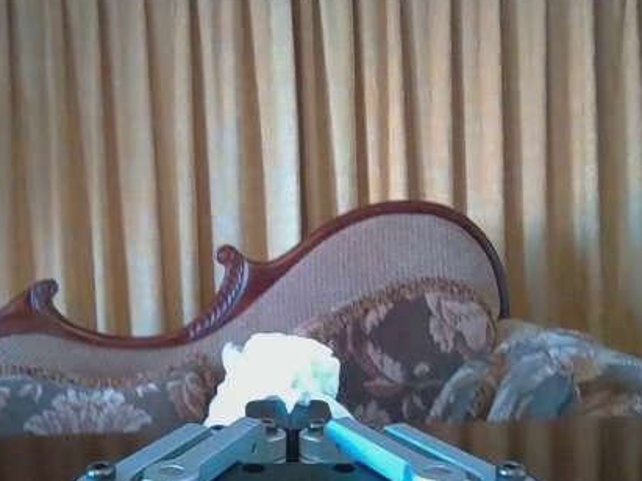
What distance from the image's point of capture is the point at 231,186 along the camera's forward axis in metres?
2.310

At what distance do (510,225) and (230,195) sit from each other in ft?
3.517

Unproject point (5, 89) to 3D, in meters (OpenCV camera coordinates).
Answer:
(-1.211, -0.584, 2.255)

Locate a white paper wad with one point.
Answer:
(275, 370)

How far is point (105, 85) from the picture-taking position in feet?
7.486

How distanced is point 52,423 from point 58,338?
0.342 metres

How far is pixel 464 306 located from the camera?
61.73 inches

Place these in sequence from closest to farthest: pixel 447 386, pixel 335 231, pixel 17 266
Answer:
pixel 447 386
pixel 335 231
pixel 17 266

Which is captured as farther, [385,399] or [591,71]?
[591,71]

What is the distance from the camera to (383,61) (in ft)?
7.849

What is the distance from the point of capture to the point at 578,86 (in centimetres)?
243.8

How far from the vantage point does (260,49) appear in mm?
2320

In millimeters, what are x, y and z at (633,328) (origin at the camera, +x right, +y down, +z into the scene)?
(1193, 342, 2464)

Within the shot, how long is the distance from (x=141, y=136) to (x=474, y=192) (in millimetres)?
1288

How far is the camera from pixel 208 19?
2308 mm

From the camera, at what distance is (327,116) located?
2.370m

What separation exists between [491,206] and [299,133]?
30.82 inches

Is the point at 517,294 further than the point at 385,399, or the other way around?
the point at 517,294
